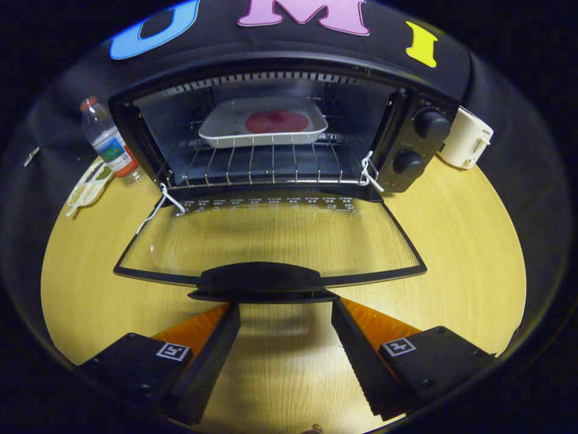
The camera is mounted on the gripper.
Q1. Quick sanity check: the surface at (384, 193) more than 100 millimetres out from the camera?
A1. Yes

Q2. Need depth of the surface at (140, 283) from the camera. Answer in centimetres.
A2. Looks like 17.9 centimetres.

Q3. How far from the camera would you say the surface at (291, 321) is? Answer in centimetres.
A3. 16.6 centimetres, roughly.

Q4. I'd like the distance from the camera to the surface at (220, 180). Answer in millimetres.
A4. Estimated at 220 millimetres.

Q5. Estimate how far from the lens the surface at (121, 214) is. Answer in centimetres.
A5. About 22.0 centimetres from the camera.

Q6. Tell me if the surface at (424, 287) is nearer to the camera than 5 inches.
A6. No

